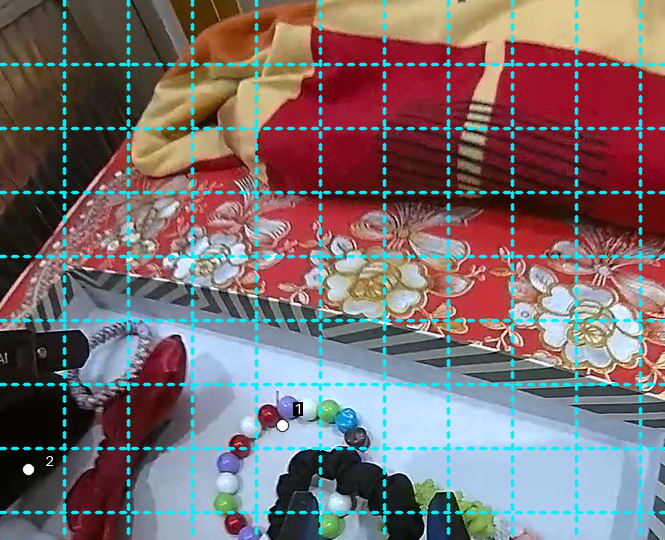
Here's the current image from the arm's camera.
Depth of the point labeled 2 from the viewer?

18.9 centimetres

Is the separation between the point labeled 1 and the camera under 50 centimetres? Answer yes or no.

Yes

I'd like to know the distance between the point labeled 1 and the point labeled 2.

13.8 centimetres

